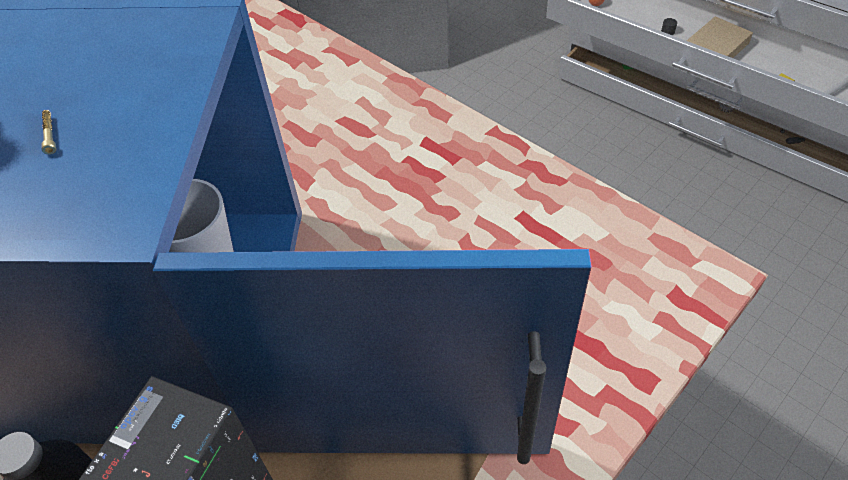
Estimate the camera's range to the point at <110, 379>.
A. 23.0 in
B. 9.9 in
C. 15.1 in
A. 23.0 in
Estimate the camera's range to the bolt located at <47, 134>.
A. 11.2 in
B. 37.7 in
C. 20.5 in
D. 6.1 in
C. 20.5 in
Estimate the camera's range to the point at <248, 211>.
A. 32.8 in
B. 100.0 in
C. 57.3 in
D. 18.8 in
A. 32.8 in
Estimate the camera's range to the point at <487, 468>.
A. 49.3 in
B. 93.5 in
C. 26.0 in
D. 177.3 in
C. 26.0 in
Estimate the camera's range to the point at <488, 411>.
A. 42.1 in
B. 7.3 in
C. 13.1 in
D. 23.5 in
D. 23.5 in
Estimate the camera's range to the point at <666, 211>.
A. 65.3 in
B. 33.7 in
A. 65.3 in
How far off is the point at <222, 107> from whoever took this picture?
A. 41.4 in
B. 28.0 in
B. 28.0 in
If you stretched a string from the bolt located at <47, 134> straight to the point at <488, 411>, how long would it be?
A. 15.4 in
B. 119.6 in
C. 30.5 in
D. 60.4 in
A. 15.4 in
